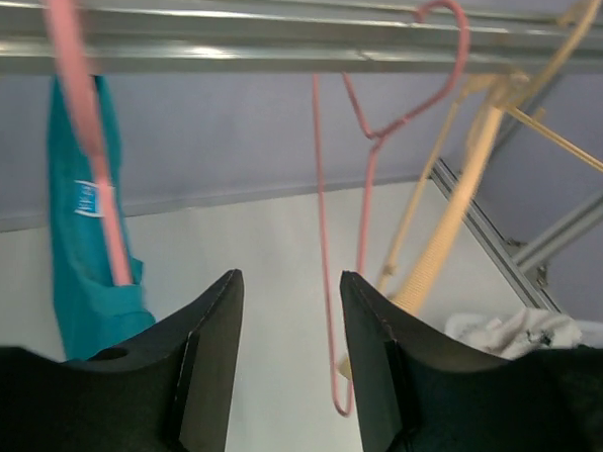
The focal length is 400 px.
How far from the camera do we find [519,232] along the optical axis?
2.987 ft

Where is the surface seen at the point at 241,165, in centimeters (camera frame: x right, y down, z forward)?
(-11.1, -11.1, 72.6)

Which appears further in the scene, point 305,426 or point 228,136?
point 228,136

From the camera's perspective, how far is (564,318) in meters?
0.590

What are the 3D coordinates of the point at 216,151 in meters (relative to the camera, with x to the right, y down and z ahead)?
(-0.147, -0.129, 0.678)

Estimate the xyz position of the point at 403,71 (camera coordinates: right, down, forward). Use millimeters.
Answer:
(59, -90, 231)

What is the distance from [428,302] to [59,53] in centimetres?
69.9

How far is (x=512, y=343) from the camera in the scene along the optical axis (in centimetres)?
57.9

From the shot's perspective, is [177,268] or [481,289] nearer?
[177,268]

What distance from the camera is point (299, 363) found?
0.605m

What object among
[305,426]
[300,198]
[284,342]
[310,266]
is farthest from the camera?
[300,198]

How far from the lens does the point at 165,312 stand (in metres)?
0.605

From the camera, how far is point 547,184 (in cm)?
84.3

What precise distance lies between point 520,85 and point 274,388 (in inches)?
19.30

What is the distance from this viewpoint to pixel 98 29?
0.534ft

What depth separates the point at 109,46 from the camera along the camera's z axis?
6.61 inches

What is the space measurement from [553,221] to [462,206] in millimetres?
686

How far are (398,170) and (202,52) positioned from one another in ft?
2.541

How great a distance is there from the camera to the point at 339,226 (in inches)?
31.34

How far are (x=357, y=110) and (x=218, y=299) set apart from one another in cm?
65.2

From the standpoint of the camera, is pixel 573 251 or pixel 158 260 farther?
pixel 573 251

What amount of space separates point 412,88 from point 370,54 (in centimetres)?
53.8

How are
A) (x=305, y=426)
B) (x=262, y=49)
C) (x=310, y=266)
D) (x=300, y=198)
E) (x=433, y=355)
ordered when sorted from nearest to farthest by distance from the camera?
(x=433, y=355) → (x=262, y=49) → (x=305, y=426) → (x=310, y=266) → (x=300, y=198)
